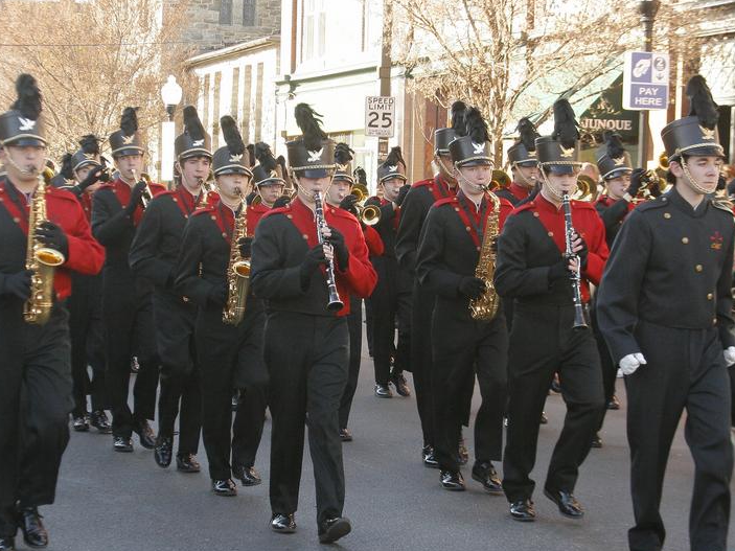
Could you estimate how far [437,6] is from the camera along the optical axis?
73.2 feet

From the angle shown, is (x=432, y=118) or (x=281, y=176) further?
(x=432, y=118)

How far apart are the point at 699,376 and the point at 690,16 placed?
16.0 meters

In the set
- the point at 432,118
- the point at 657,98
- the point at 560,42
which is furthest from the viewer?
the point at 432,118

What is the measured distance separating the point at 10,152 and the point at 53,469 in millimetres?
1762

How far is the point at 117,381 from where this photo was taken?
35.5ft

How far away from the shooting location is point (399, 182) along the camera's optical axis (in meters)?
15.2

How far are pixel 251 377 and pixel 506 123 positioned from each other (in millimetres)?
15318

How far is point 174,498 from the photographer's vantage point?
8915 millimetres

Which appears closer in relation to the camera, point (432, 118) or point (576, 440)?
point (576, 440)

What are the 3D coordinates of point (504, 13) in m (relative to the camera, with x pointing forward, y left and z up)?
(21.62, -2.18, 4.18)

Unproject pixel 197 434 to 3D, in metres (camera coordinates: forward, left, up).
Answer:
(9.89, 1.24, -1.16)

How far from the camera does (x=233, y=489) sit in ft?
29.7

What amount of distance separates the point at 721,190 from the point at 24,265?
630 cm

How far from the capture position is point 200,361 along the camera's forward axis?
9.26 meters

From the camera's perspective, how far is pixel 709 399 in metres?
6.96

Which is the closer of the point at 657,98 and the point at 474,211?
the point at 474,211

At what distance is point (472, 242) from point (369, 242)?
67.5 inches

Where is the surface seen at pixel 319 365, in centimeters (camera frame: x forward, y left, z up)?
(774, 27, -51)

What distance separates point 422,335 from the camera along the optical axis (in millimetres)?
10151

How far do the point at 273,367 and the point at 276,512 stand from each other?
2.86 ft

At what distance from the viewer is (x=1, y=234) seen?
7.33 m

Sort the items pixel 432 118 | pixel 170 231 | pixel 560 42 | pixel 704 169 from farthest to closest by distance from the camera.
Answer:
pixel 432 118
pixel 560 42
pixel 170 231
pixel 704 169
